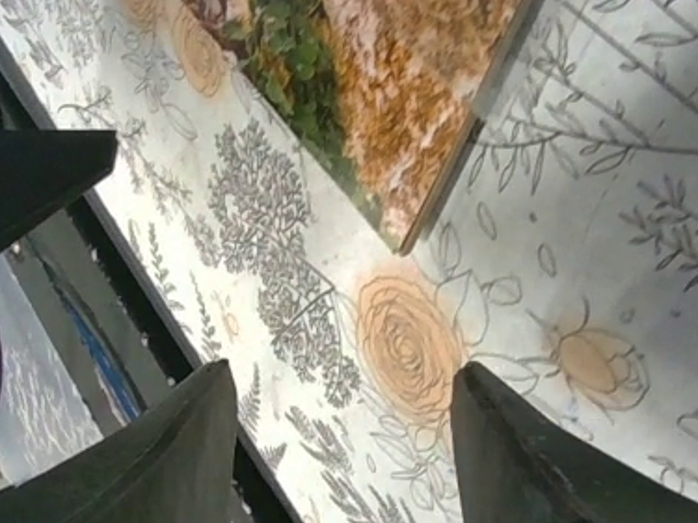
Distance from point column 66, row 399 to point column 268, row 471 in meters?
0.220m

Estimate, in the real 3D scene, the distance from point column 285, row 118 to point column 421, row 367. Give it in meters.
0.068m

quick q: point column 650, row 0 under 0.27m from the cam? Write 1 for yes and 0 for no.
1

What's the range from the camera to point column 60, row 168 in meters?
0.225m

please estimate depth for point column 268, row 471
Give it in meters.
0.304m

